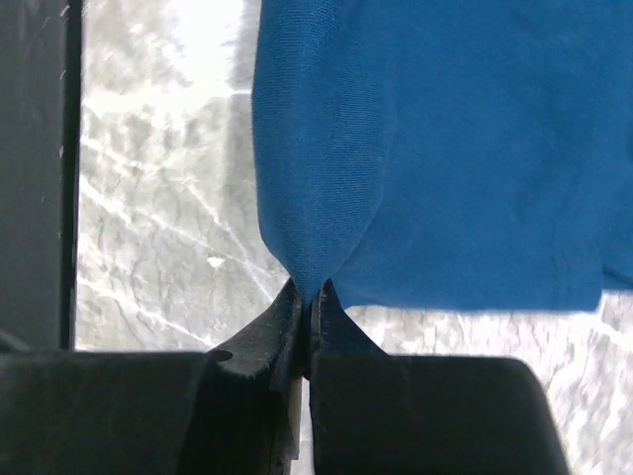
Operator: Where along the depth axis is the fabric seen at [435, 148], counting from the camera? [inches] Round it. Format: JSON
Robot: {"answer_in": 8}
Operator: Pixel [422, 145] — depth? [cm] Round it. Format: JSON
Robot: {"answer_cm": 20}
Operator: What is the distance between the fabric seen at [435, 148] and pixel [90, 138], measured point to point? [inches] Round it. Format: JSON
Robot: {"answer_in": 7}
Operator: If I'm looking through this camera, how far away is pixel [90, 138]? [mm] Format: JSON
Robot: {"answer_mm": 194}
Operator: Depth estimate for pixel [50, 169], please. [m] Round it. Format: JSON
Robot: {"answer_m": 0.19}
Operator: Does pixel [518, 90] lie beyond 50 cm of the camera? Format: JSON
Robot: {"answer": false}
